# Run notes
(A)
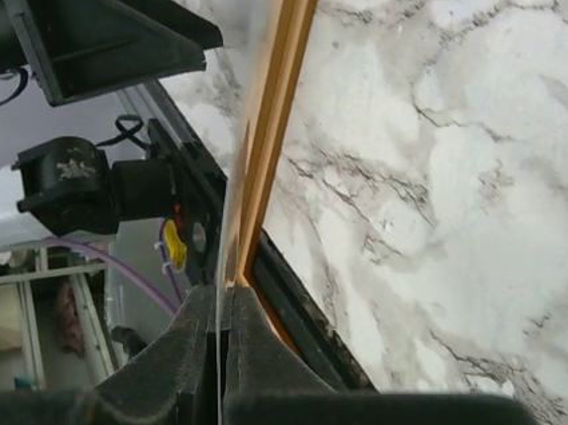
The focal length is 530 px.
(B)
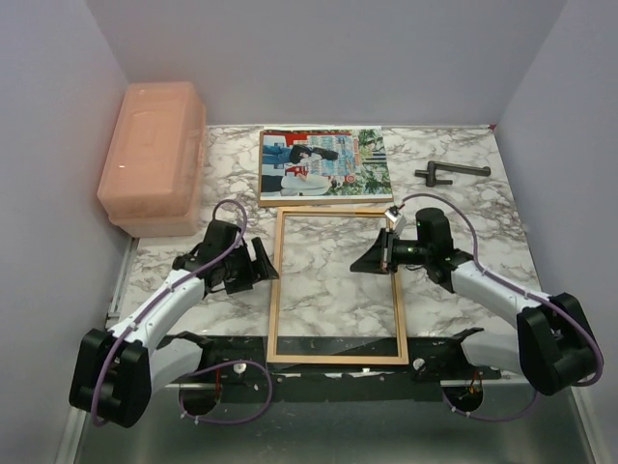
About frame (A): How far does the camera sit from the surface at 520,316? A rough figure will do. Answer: ~21 cm
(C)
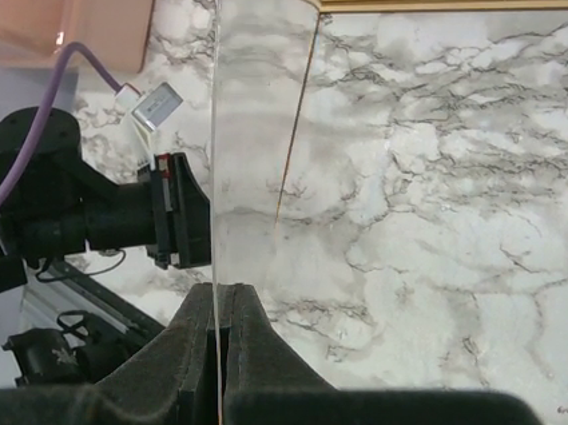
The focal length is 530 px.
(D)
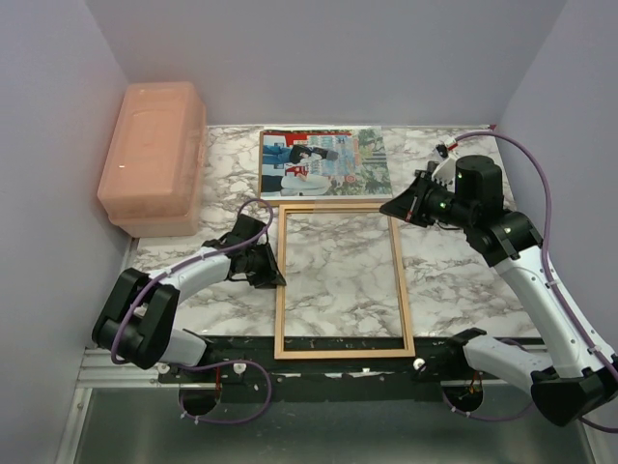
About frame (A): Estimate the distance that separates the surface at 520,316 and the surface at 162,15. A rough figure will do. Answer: ~29 cm
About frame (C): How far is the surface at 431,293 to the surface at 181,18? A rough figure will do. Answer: ~42 cm
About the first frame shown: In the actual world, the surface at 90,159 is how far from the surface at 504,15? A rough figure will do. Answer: ~39 cm
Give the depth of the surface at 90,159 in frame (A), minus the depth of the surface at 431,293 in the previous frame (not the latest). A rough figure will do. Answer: 7 cm
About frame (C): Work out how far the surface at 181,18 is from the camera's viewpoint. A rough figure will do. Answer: ~61 cm
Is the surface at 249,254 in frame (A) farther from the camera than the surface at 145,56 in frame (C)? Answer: no
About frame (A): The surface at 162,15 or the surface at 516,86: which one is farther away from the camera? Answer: the surface at 162,15
